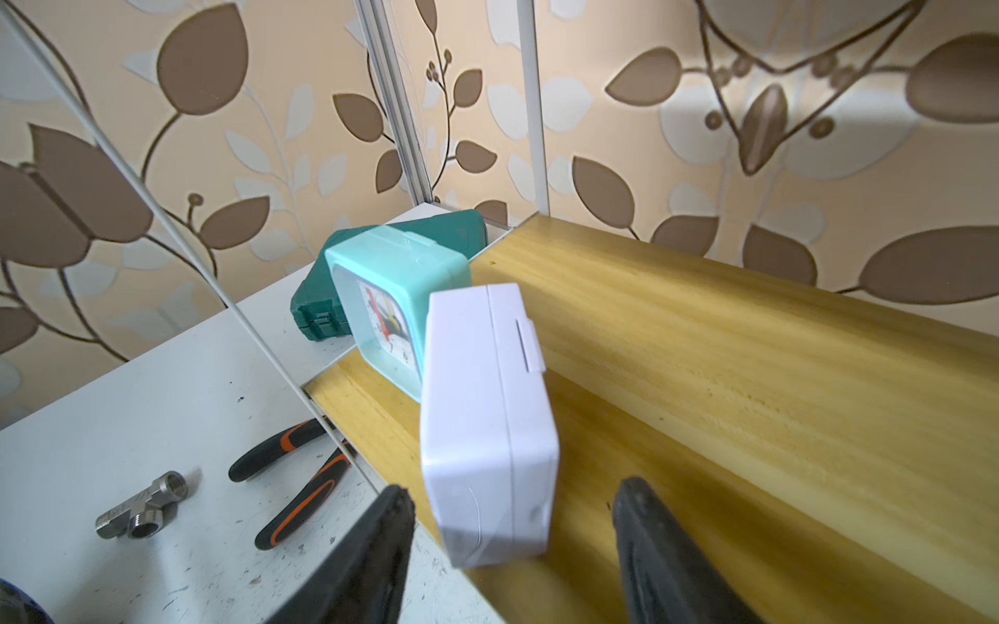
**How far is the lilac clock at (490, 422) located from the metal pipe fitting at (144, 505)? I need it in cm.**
Roughly 39.2 cm.

